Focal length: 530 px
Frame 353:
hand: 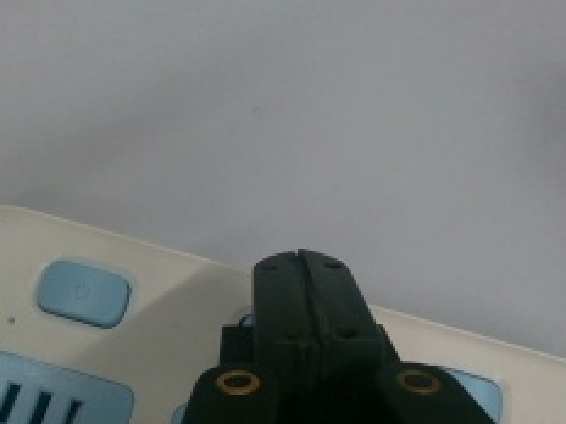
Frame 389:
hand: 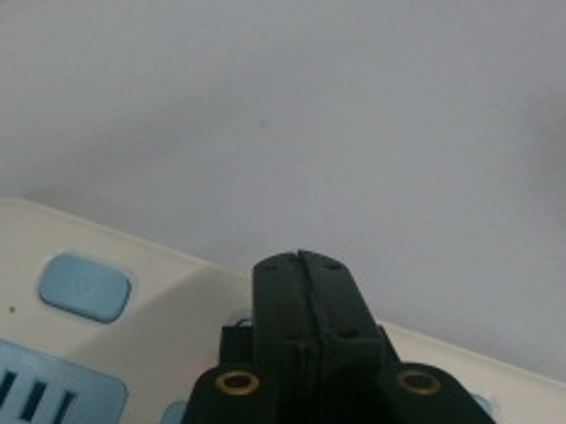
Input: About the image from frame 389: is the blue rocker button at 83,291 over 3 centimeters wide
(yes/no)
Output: no
